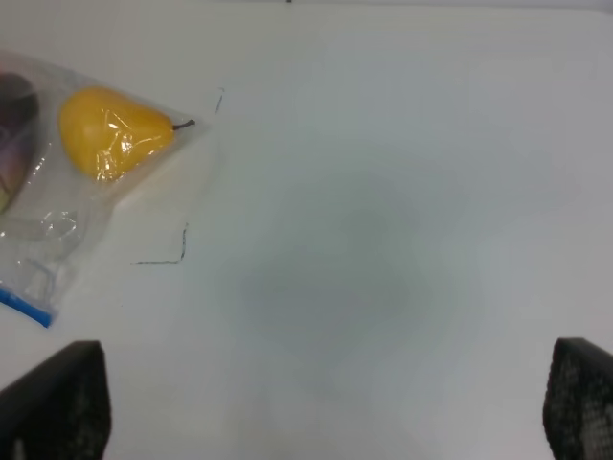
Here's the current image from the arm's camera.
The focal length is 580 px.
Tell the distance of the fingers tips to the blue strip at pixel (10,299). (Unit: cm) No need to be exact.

39 cm

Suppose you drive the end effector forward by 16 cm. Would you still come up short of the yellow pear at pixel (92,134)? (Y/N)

Y

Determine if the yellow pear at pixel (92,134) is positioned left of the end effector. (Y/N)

Y

